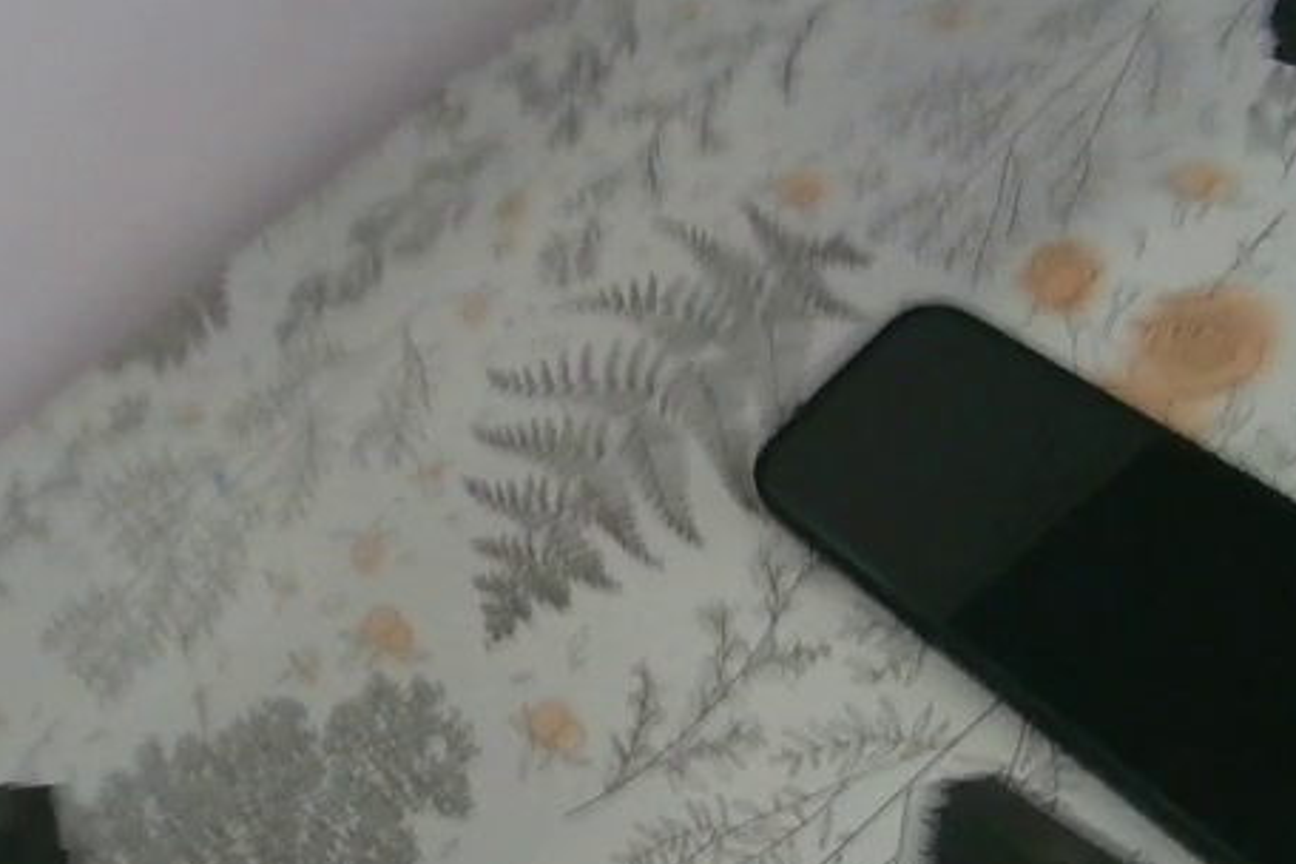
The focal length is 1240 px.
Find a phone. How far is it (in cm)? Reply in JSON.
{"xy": [1263, 677], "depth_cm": 25.6}
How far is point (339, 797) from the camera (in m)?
0.332
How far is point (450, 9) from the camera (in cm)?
45.4
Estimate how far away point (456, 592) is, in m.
0.351
